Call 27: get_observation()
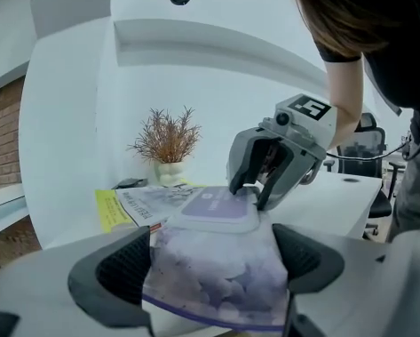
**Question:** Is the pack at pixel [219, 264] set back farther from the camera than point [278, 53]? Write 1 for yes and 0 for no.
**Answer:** 0

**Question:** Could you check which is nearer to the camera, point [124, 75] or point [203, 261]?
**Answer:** Point [203, 261]

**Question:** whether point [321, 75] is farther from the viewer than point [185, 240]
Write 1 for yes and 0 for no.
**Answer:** 1

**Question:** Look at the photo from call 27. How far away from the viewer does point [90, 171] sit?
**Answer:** 36.1 centimetres

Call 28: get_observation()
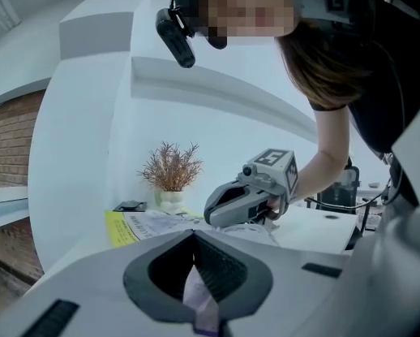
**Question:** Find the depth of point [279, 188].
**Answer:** 19.2 centimetres

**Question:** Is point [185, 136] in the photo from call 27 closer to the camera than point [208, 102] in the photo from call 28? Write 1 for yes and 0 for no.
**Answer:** 1

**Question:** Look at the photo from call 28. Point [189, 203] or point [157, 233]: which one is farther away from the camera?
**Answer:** Point [189, 203]

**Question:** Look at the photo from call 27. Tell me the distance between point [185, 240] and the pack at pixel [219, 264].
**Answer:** 2.7 centimetres

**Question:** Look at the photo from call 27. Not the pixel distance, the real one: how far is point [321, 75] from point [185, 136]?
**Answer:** 133.4 centimetres

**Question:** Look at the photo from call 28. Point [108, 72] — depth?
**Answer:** 32.7 centimetres

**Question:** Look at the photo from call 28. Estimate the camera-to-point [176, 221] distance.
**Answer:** 30.3 centimetres

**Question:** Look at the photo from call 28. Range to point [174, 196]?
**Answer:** 43.5 centimetres

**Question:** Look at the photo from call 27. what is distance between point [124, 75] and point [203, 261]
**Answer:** 76.7 centimetres

